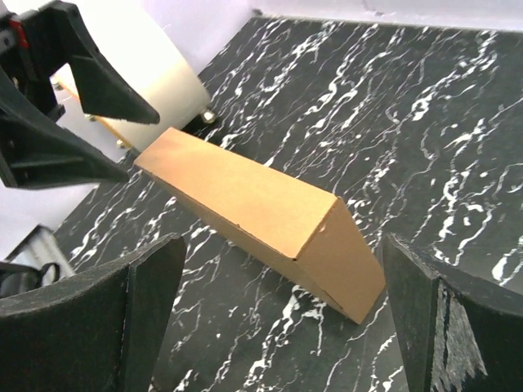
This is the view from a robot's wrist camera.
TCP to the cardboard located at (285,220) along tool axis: 83 millimetres
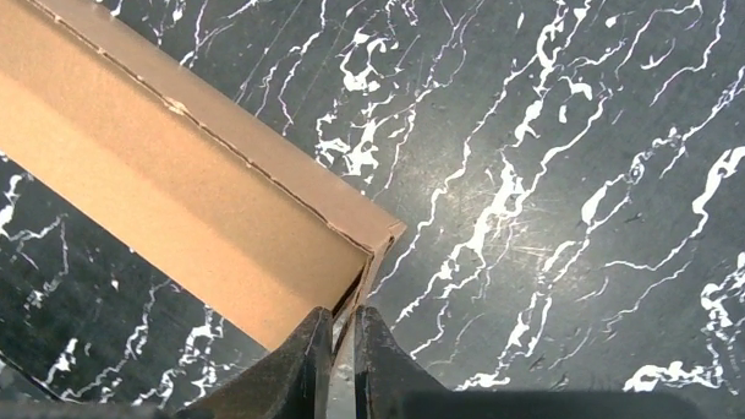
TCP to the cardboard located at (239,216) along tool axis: 52 millimetres
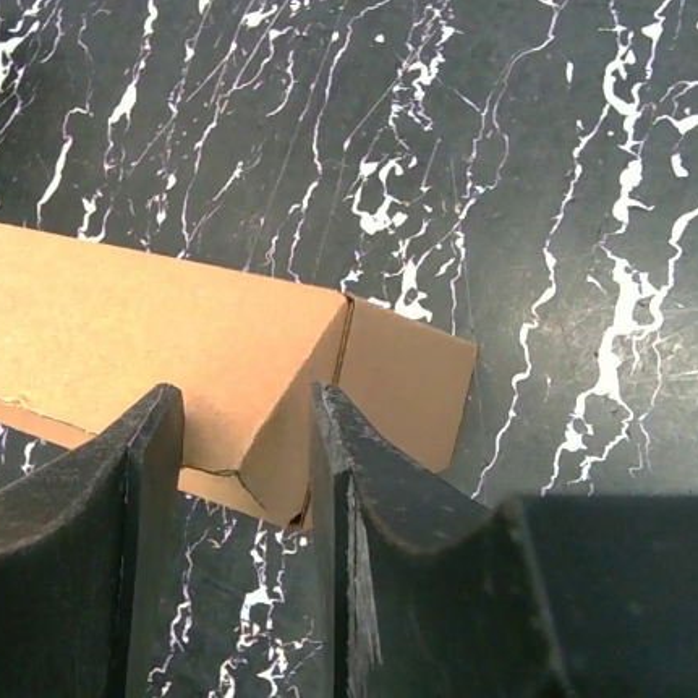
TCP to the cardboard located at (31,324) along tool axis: 36 millimetres
